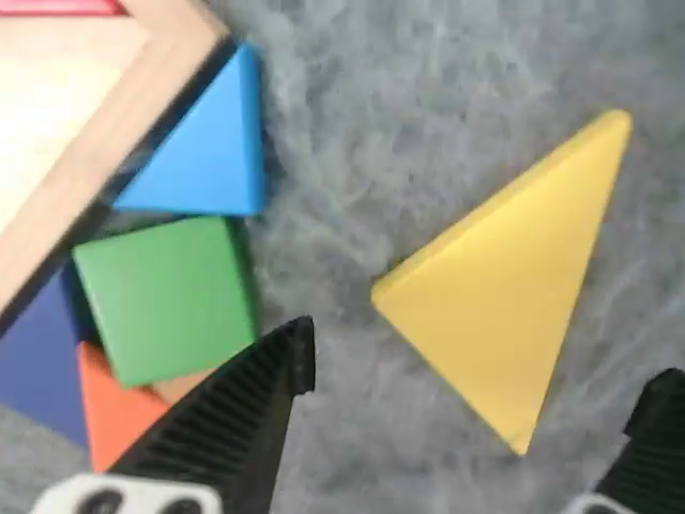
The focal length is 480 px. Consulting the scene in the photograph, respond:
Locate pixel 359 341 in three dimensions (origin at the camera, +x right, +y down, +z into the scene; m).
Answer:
(0.006, 0.024, 0.132)

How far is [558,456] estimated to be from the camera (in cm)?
14.7

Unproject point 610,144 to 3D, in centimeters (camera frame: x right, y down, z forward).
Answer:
(5.7, -2.2, 10.2)

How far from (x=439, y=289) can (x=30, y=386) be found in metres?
0.107

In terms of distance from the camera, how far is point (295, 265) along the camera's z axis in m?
0.121

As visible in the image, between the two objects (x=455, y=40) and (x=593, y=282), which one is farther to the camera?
(x=593, y=282)

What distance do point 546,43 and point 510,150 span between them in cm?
2.3

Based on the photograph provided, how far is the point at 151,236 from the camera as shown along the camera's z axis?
10.9cm

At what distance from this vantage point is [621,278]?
0.403 ft

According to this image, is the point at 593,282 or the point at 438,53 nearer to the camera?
the point at 438,53

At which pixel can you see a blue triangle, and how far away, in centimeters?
[203, 161], 10.1 centimeters

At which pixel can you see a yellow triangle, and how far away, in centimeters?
[514,290], 11.6 centimeters

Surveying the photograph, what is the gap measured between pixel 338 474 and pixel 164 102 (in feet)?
0.391

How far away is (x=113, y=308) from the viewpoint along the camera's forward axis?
114mm

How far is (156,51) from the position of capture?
0.093m

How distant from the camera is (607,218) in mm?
117

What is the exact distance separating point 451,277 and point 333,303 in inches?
1.23

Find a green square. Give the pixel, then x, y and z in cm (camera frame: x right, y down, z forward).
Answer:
(166, 295), at (-4.0, 1.0, 11.4)

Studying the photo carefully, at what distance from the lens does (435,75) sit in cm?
10.3
